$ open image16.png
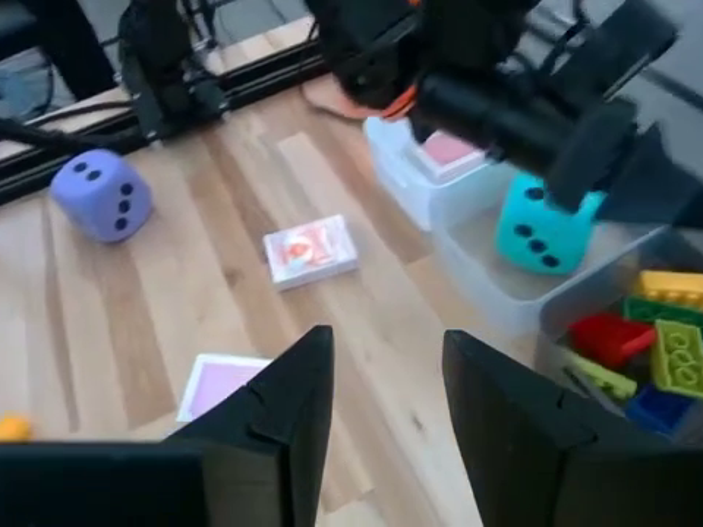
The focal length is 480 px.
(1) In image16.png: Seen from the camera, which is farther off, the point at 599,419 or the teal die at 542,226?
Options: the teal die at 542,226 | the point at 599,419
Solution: the teal die at 542,226
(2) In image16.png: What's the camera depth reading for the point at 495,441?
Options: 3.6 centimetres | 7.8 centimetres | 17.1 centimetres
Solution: 7.8 centimetres
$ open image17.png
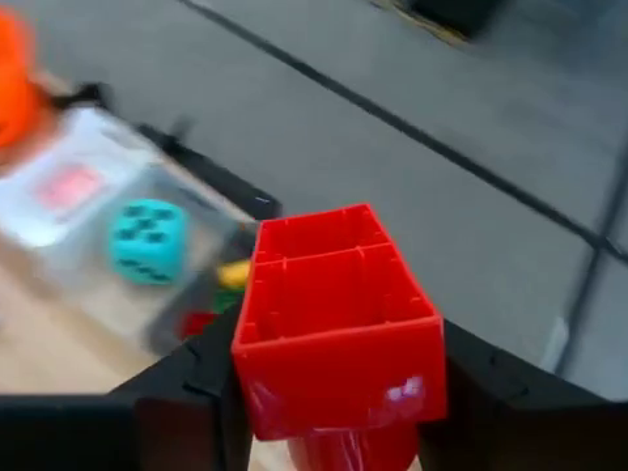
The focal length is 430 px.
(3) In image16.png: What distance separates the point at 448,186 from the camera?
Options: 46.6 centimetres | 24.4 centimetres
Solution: 46.6 centimetres
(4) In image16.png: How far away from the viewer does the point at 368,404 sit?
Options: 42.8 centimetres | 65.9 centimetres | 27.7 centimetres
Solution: 42.8 centimetres
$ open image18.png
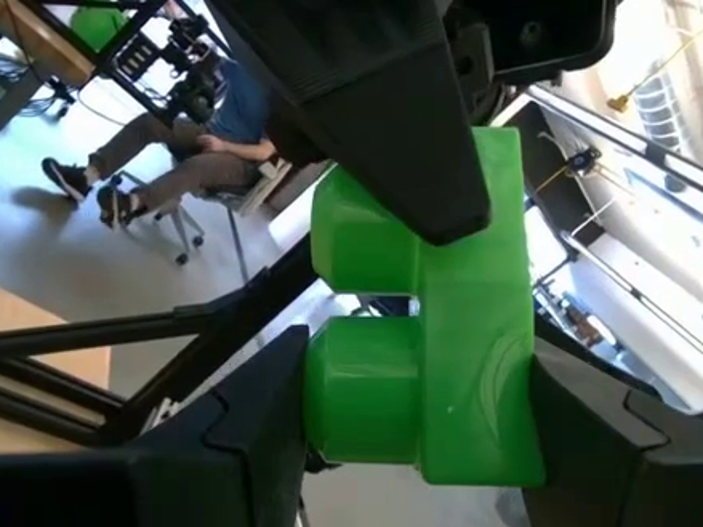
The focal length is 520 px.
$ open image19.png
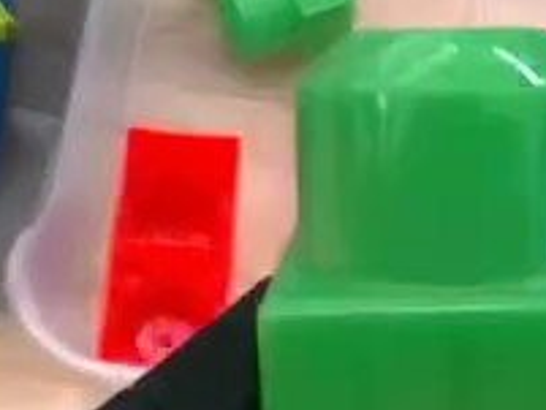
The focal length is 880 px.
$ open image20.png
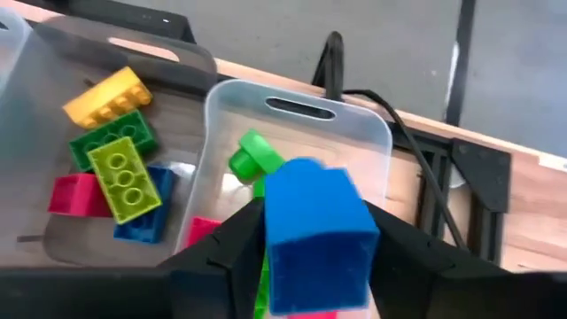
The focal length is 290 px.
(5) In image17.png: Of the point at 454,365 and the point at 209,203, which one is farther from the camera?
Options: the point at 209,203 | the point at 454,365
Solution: the point at 209,203
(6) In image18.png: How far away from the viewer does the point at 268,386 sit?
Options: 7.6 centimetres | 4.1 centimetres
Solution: 7.6 centimetres
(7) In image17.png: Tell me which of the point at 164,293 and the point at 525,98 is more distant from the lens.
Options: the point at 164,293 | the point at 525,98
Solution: the point at 525,98
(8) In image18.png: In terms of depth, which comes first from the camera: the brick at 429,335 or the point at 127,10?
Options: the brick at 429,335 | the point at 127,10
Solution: the brick at 429,335
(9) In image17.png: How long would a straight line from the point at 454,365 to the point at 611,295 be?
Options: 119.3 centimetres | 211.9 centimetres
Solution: 211.9 centimetres
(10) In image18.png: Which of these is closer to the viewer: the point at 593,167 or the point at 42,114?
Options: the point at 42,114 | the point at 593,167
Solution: the point at 42,114
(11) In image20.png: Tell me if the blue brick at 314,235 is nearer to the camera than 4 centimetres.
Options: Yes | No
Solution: No
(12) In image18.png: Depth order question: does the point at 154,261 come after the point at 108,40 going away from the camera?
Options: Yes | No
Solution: Yes
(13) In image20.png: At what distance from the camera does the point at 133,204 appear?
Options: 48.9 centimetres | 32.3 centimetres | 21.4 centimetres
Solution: 21.4 centimetres
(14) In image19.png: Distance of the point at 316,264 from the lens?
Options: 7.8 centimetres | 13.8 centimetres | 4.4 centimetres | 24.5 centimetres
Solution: 7.8 centimetres
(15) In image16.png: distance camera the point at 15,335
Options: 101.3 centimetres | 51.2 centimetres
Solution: 51.2 centimetres
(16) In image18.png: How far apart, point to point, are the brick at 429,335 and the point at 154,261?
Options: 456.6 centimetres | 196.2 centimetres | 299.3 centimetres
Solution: 299.3 centimetres
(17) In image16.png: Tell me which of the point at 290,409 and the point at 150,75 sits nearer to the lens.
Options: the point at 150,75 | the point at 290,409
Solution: the point at 290,409
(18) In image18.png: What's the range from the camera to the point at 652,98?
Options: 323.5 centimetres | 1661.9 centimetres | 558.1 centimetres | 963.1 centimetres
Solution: 323.5 centimetres
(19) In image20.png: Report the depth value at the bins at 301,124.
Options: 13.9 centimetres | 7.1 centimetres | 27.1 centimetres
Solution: 27.1 centimetres
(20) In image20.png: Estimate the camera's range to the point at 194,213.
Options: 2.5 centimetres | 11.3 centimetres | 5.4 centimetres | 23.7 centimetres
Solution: 23.7 centimetres
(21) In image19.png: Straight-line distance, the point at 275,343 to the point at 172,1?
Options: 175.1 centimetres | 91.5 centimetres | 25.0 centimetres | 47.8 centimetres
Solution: 25.0 centimetres
